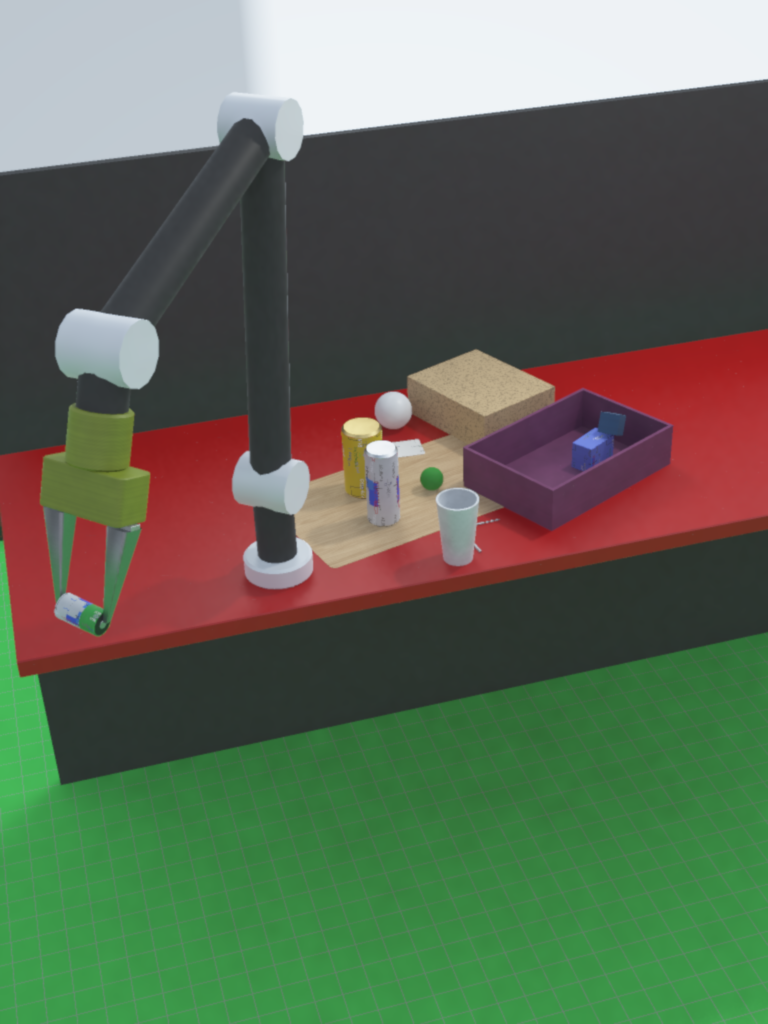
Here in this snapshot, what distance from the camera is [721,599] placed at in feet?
11.126

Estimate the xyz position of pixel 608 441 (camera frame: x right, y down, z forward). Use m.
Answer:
(0.382, -0.120, 2.403)

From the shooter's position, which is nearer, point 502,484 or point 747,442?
point 502,484

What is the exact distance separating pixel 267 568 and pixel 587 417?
712 mm

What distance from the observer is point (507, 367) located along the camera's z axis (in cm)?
259.1

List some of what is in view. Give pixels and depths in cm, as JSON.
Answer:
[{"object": "battery", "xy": [81, 614], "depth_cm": 168.8}, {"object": "block", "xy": [611, 423], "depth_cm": 238.7}]

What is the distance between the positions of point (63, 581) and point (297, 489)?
0.473m

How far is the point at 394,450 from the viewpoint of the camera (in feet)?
7.287

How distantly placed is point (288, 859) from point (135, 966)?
38.3 centimetres

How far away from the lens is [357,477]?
233.3 cm

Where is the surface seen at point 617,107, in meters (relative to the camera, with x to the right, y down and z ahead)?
(0.442, -0.766, 2.676)

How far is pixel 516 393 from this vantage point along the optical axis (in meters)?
2.502

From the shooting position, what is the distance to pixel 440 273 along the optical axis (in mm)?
2747

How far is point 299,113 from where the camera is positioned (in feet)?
6.138

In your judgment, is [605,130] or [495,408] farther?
[605,130]

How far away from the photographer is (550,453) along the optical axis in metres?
2.458

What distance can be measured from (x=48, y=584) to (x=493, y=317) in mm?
1104

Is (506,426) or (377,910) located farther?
(377,910)
